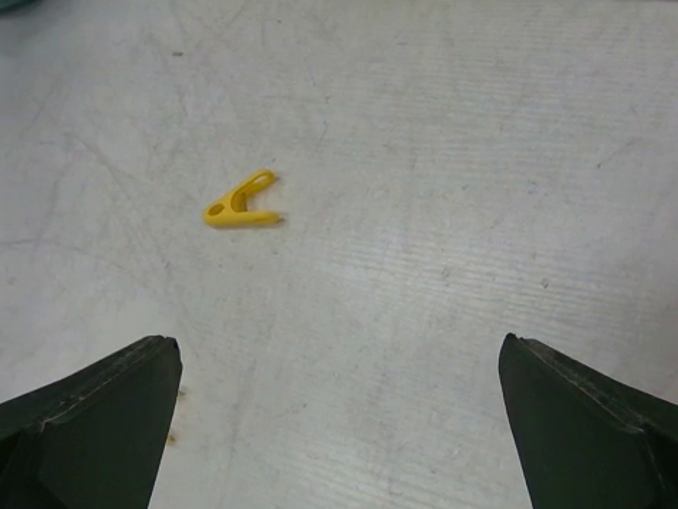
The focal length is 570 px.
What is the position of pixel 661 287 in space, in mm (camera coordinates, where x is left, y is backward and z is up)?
(-156, -270, -16)

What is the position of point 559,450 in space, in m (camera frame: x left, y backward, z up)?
(-0.044, -0.110, -0.039)

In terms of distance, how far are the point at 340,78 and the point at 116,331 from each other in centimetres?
23.7

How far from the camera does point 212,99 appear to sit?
41.7 cm

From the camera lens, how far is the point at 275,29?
40.7 centimetres

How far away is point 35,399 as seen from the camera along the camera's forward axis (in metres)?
0.10

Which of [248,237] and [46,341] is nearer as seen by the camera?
[248,237]

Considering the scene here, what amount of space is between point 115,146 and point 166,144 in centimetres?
5.3

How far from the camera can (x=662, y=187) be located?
0.918ft

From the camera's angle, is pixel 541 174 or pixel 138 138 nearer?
pixel 541 174

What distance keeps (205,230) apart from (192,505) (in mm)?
179

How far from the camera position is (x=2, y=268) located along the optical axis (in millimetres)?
472

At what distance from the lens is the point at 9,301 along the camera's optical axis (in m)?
0.46

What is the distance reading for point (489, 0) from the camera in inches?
13.50

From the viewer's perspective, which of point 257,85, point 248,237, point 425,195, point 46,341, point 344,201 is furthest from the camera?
point 46,341

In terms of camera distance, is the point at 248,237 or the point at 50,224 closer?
the point at 248,237

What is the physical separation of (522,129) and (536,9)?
7.5 centimetres

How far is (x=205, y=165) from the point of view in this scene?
0.41 meters

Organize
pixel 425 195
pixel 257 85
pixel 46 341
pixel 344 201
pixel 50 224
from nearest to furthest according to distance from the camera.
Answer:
pixel 425 195 < pixel 344 201 < pixel 257 85 < pixel 46 341 < pixel 50 224

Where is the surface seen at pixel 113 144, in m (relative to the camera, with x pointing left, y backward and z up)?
(0.179, -0.450, 0.088)

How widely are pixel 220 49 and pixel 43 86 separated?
0.628 ft

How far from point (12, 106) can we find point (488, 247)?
0.45 m

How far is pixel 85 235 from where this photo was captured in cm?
43.9
